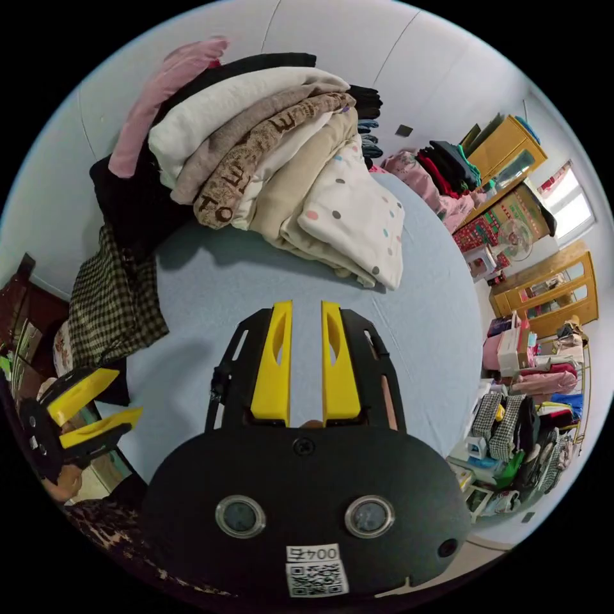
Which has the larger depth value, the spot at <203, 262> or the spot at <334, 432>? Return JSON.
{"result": "spot at <203, 262>"}
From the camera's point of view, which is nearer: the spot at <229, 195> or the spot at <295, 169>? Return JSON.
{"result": "spot at <229, 195>"}
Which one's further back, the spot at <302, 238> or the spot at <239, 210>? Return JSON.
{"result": "spot at <302, 238>"}
